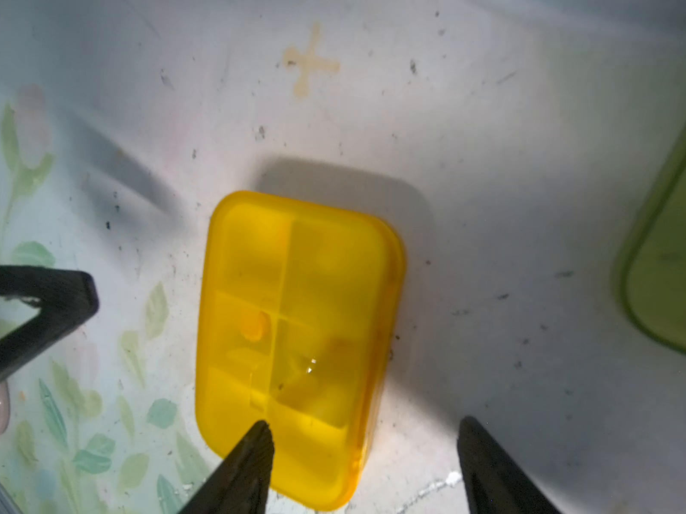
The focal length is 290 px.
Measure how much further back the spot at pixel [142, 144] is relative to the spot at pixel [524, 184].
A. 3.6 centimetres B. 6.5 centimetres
B
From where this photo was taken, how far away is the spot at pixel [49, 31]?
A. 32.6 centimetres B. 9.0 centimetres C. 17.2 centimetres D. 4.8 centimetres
C
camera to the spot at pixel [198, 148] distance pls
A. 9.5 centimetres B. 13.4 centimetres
B
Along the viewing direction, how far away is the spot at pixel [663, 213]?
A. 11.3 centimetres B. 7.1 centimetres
B
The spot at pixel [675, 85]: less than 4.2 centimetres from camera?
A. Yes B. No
B
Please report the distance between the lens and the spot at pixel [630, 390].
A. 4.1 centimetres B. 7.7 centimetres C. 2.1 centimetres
B
